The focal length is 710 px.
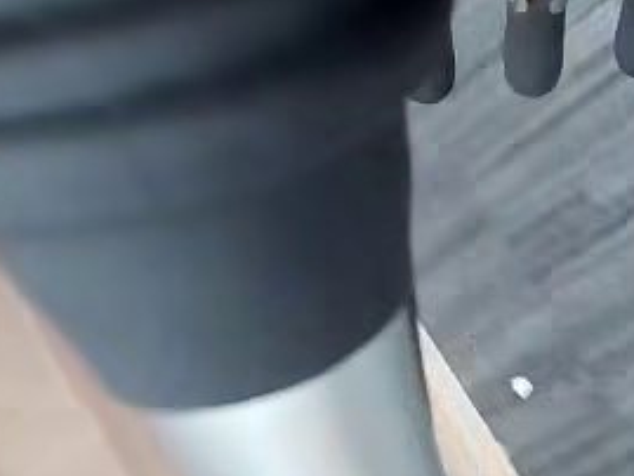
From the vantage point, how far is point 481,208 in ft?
2.057

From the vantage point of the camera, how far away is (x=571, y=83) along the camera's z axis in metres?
0.572

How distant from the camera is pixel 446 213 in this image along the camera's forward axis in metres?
0.645

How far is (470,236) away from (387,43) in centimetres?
59.1

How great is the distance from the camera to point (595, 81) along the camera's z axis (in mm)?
561

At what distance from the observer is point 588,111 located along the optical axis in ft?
1.861

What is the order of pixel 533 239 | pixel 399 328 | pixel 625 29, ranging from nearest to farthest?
pixel 399 328 → pixel 625 29 → pixel 533 239

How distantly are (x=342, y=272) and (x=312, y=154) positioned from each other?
0.049 ft

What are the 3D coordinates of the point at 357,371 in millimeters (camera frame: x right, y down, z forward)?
(4, 14, 74)

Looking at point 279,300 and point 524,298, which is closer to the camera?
point 279,300

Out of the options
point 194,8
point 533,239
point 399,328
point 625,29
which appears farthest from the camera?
point 533,239

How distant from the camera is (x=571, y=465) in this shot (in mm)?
615

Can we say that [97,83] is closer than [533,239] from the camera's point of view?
Yes

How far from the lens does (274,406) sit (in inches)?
2.85

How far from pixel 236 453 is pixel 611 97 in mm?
558

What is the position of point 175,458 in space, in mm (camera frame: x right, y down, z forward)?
(-14, 23, 79)

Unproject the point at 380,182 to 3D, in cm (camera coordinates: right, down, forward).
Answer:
(0.6, -0.5, 6.7)

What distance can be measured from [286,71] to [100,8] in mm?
13

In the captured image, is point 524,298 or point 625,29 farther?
point 524,298

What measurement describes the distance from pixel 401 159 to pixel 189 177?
21 mm

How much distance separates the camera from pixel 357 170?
64mm

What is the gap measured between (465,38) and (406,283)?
1.894ft

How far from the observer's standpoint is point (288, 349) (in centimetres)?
7.1
